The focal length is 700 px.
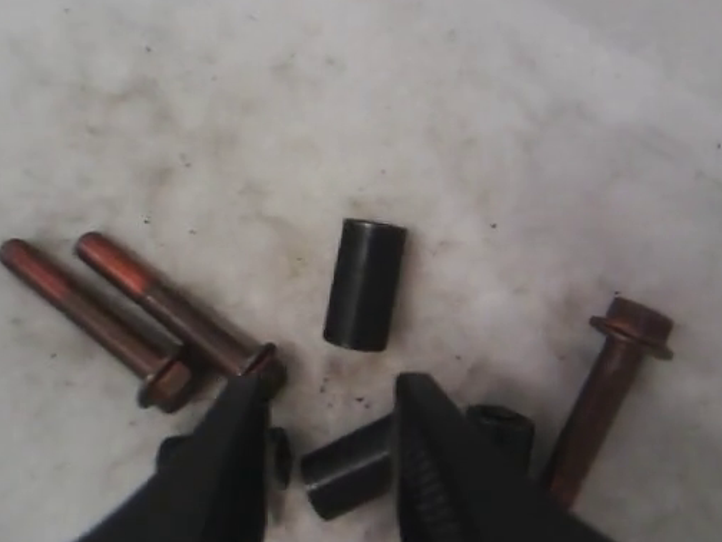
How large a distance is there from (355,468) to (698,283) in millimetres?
100

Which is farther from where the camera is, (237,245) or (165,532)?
(237,245)

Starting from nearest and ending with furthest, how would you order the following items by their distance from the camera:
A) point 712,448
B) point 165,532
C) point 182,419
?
point 165,532, point 712,448, point 182,419

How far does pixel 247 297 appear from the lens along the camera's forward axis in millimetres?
204

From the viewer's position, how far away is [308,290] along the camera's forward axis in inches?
7.93

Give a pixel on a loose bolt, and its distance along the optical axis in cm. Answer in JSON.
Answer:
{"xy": [603, 392], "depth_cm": 18.0}

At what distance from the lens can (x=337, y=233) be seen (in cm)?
20.0

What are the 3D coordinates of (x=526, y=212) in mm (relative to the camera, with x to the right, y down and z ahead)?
(45, -16, 193)

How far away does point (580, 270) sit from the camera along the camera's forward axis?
0.626ft

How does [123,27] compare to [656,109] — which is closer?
[656,109]

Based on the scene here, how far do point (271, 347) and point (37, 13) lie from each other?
0.425ft

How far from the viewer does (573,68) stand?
0.628 feet

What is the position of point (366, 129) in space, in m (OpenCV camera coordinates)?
(0.001, -0.041, 0.199)

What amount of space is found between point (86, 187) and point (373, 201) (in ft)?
0.292

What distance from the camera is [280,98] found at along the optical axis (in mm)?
203

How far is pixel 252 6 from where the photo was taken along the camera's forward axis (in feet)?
0.672

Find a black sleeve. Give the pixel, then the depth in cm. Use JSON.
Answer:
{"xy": [353, 468], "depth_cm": 18.4}

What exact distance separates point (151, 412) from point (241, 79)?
102 mm

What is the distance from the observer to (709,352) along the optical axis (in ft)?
0.610
